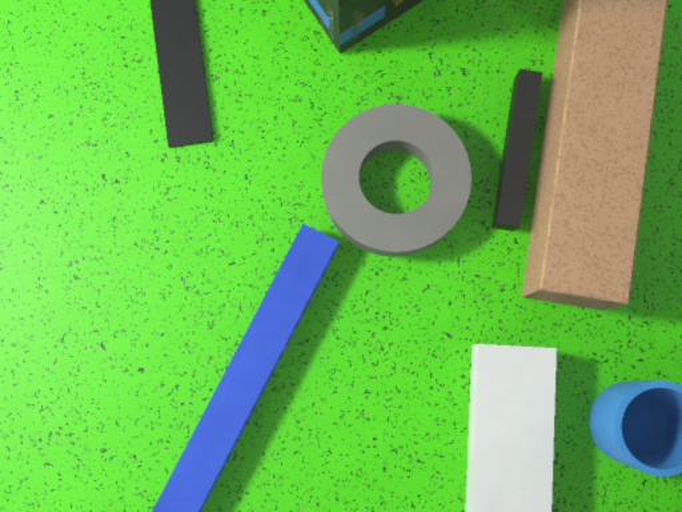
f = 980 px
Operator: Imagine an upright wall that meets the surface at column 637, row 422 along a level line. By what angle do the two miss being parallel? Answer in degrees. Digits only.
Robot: 90
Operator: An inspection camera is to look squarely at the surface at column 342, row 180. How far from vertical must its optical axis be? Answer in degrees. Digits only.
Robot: 0
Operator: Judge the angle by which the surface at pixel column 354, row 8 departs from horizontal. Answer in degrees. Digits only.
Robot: 90
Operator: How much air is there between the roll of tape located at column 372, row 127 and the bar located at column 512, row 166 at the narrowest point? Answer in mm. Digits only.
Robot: 14
